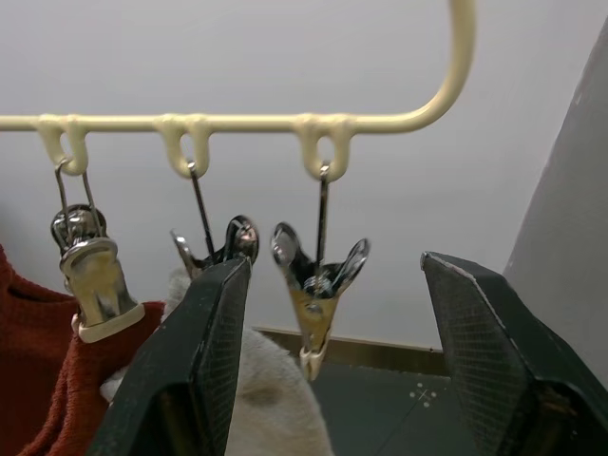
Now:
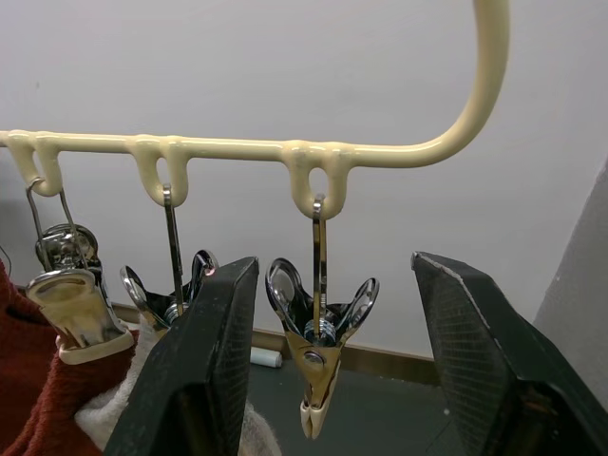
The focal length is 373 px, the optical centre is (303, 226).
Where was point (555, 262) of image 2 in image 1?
[508, 250]
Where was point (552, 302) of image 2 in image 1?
hidden
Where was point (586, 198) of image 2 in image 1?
[535, 189]
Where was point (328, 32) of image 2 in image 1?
[294, 30]
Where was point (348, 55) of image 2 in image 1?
[314, 53]
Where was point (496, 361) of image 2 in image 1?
on the gripper
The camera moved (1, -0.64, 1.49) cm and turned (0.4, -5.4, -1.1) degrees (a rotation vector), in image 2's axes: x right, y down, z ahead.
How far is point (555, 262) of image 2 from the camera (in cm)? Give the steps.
Match in image 1: (508, 250)
Lens distortion: small
With the camera's turn undone = (508, 250) rotated by (-0.4, 5.4, 1.1) degrees = (556, 259)
Parallax in y = 259 - 262 = -3 px, too small to triangulate
Estimated depth ≈ 72.7 cm
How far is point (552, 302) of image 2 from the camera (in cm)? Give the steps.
Match in image 1: hidden, so can't triangulate
Estimated depth ≈ 73.1 cm
